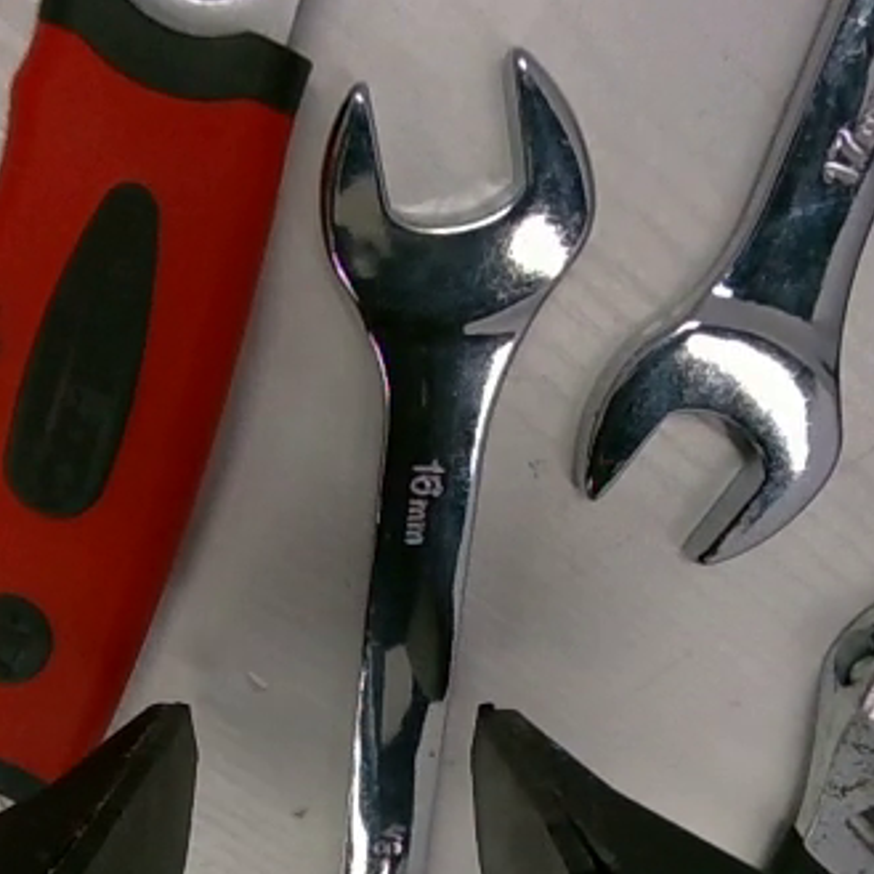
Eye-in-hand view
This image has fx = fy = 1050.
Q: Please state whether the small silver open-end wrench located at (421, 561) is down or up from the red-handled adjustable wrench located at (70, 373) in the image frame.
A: Down
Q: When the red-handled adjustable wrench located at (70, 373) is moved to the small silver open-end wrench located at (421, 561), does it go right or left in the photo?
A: Right
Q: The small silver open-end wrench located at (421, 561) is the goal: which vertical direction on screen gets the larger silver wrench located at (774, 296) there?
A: Down
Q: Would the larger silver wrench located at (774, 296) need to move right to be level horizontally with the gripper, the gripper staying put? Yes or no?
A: No
